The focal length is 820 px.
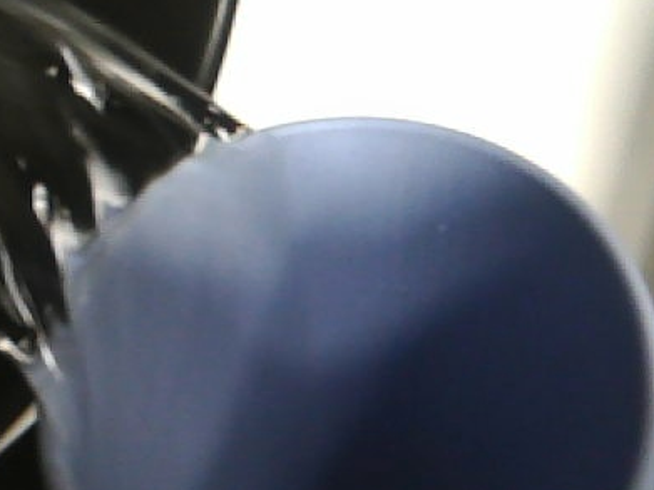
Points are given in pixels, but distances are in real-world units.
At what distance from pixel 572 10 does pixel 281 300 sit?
0.309 m

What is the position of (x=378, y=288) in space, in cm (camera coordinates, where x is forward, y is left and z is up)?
(12.9, -0.8, -0.7)

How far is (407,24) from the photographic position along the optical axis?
0.390 m

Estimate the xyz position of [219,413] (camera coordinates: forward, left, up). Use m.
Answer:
(0.126, 0.016, -0.026)

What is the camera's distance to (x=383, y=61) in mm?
387

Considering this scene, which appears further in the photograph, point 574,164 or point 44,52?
point 574,164

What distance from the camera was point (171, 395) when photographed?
11.4 cm

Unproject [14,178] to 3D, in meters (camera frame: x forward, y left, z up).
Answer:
(0.128, 0.048, 0.010)

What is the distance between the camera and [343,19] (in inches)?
15.50

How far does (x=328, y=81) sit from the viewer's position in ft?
1.269

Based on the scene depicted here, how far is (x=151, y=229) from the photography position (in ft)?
0.342

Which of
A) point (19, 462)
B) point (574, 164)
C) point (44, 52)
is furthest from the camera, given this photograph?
point (574, 164)

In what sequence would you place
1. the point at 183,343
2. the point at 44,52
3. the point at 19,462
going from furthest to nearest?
the point at 44,52 → the point at 183,343 → the point at 19,462

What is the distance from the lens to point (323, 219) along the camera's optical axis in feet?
0.395

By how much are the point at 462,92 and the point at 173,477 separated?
29.5 cm

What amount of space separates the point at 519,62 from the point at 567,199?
0.296m

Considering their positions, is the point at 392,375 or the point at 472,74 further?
the point at 472,74

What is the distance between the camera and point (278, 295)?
0.125 meters

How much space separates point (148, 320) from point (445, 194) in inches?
1.72

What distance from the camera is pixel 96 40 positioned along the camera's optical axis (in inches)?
5.66

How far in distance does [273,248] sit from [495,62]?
0.945ft

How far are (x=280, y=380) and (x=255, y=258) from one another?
0.025 meters
